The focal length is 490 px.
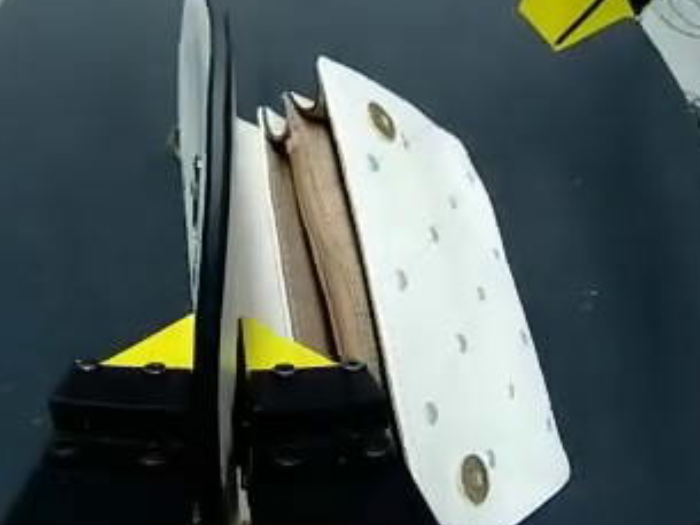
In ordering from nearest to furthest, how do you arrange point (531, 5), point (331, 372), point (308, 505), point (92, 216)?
point (308, 505) < point (331, 372) < point (531, 5) < point (92, 216)

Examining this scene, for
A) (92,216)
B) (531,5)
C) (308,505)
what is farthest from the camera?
(92,216)

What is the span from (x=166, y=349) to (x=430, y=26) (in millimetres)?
361

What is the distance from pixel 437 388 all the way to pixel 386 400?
72 millimetres

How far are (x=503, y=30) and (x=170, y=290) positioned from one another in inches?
13.05

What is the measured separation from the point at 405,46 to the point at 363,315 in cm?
28.2

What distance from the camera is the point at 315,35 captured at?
373 millimetres

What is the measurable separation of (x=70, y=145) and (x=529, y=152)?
0.358m

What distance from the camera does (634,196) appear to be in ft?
1.003

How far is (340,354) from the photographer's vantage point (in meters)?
0.153

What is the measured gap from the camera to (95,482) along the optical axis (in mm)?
67

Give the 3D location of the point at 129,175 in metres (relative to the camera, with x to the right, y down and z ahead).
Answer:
(-0.161, -0.062, 0.327)

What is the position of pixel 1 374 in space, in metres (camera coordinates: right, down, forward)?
(-0.229, 0.093, 0.268)

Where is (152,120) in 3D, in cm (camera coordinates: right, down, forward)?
(-15.4, -11.0, 34.7)

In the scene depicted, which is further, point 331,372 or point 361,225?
point 361,225

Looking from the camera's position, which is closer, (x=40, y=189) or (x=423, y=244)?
(x=423, y=244)

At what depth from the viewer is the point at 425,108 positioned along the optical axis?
1.116ft

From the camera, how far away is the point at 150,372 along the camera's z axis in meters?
0.088

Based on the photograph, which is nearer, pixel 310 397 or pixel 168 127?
pixel 310 397

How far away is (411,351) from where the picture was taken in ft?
0.509

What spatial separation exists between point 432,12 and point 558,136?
157mm

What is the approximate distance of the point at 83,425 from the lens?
75 mm

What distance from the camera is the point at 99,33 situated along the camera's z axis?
0.394m
